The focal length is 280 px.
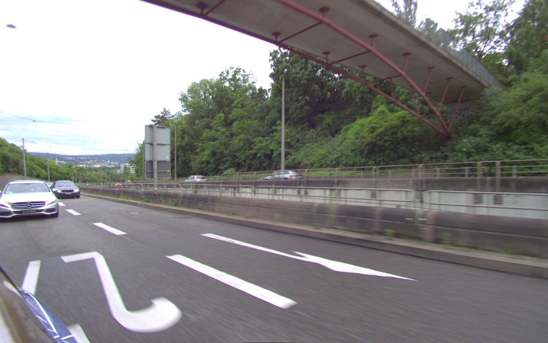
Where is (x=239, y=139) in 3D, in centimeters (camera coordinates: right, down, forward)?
(-433, -423, 4013)

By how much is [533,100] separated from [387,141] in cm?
950

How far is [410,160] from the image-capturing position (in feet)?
78.8

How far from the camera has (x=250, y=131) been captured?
42.9 m

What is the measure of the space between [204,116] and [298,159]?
35.1m

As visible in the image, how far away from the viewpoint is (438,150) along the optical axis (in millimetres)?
23665

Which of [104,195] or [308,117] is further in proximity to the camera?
[308,117]

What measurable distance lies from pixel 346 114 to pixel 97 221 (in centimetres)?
3140

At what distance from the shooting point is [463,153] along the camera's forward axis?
19564 mm

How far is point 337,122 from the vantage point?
36.1 m

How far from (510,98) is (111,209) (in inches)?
1021

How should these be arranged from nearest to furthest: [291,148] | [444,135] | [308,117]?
1. [444,135]
2. [291,148]
3. [308,117]

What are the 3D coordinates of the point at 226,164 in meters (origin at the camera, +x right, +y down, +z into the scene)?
(-6.83, -0.97, 44.94)

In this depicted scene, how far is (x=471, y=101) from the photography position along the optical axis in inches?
915

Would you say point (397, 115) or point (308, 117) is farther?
point (308, 117)

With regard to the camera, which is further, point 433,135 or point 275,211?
point 433,135

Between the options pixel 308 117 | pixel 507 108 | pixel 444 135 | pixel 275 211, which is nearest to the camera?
pixel 275 211

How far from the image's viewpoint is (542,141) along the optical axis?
17.8 m

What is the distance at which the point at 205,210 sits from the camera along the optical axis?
11.5 metres

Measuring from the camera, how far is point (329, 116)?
36520 millimetres

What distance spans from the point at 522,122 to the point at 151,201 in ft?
77.8

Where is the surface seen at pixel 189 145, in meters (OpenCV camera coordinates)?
(-15.54, -4.69, 55.00)

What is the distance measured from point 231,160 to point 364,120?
20610 millimetres
